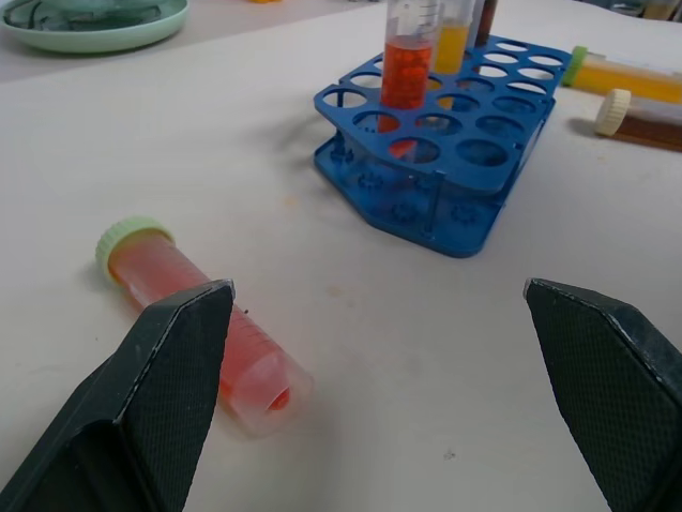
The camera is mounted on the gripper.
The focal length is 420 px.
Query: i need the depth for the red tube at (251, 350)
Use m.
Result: I'd say 0.152 m.
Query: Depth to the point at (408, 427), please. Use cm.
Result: Roughly 15.3 cm.
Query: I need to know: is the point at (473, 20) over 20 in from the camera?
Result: no
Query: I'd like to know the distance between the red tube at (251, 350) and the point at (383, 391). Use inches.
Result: It comes to 2.1 in.
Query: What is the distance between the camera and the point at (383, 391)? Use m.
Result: Close to 0.164 m.
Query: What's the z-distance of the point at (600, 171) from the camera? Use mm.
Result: 297 mm, roughly.
